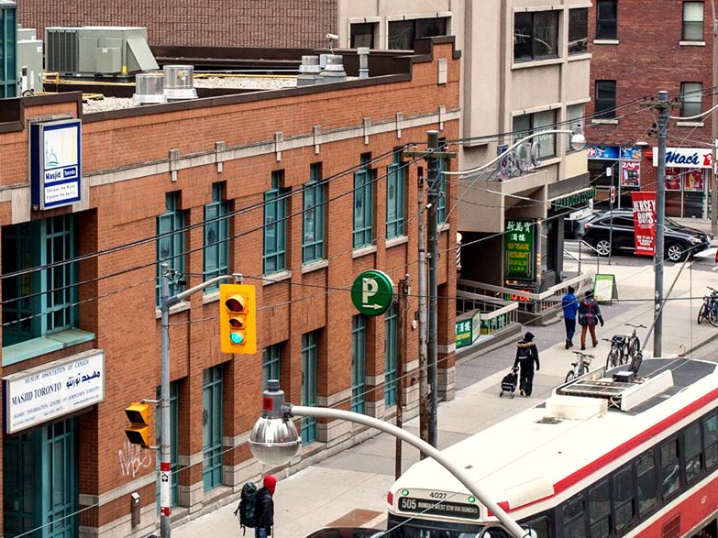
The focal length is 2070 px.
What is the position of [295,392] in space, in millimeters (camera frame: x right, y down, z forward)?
(-1341, 2628, 43894)

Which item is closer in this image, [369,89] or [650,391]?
[650,391]

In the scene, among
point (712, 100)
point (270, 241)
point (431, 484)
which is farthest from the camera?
point (712, 100)

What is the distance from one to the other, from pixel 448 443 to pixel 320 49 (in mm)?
12292

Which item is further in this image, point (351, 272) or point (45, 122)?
point (351, 272)

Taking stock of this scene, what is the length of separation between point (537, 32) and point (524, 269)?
7.87 meters

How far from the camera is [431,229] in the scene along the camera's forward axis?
134 feet

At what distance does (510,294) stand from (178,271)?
67.7ft

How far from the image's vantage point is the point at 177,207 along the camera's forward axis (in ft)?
127

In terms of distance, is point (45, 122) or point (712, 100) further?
point (712, 100)

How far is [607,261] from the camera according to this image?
7209 cm

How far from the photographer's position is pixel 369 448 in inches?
1800

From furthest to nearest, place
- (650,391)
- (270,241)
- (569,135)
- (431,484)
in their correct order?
(569,135) → (270,241) → (650,391) → (431,484)

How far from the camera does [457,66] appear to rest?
5053 centimetres

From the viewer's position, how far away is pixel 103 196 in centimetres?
3596

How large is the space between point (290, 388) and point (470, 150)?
17743mm

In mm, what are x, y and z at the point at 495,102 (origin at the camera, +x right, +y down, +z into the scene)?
(4085, -4988, 61642)

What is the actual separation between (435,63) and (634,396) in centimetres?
1891

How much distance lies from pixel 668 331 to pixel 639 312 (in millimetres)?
2986

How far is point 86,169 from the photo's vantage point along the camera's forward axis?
1392 inches

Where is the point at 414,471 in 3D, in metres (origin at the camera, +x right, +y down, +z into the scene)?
(0.74, 2.72, 27.73)

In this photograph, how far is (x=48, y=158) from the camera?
111ft

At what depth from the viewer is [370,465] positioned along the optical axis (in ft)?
144
